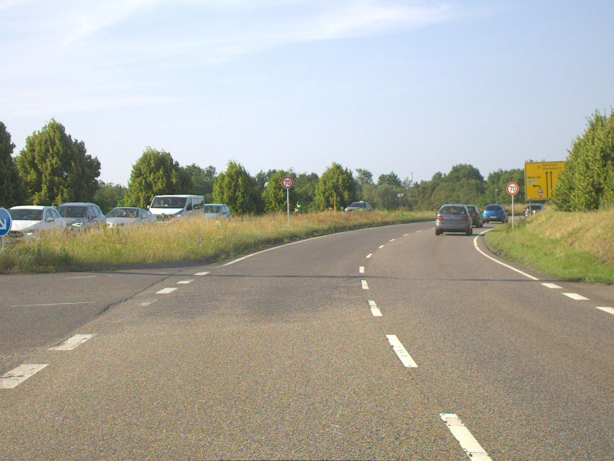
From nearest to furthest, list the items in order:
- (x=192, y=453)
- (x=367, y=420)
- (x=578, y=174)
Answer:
(x=192, y=453) → (x=367, y=420) → (x=578, y=174)

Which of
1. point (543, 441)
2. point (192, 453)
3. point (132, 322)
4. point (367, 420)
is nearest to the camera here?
point (192, 453)

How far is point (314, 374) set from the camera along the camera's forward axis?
12.0 m

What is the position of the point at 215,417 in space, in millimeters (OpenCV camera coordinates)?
(-660, 1337, 9491)

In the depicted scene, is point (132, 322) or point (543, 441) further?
point (132, 322)

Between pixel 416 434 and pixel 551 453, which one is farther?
pixel 416 434

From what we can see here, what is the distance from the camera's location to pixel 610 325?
17652 millimetres

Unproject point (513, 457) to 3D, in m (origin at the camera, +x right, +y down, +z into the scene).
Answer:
(1.27, 1.38, 8.11)

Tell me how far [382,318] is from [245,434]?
30.8 feet

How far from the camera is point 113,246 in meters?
30.5

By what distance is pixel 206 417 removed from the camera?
31.2ft

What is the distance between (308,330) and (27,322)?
365cm

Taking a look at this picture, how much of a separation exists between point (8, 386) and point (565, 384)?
4.84m

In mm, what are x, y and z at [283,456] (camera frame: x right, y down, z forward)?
(-147, 1376, 8076)

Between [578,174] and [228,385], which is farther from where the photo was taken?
[578,174]

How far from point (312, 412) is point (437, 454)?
1849mm

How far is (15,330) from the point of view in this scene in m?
15.5

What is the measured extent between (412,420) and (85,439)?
238 cm

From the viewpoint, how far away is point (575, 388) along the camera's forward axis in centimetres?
1136

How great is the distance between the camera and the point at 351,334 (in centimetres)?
1571

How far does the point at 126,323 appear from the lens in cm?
1679

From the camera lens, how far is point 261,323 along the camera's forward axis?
1697cm

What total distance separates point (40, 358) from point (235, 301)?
796cm
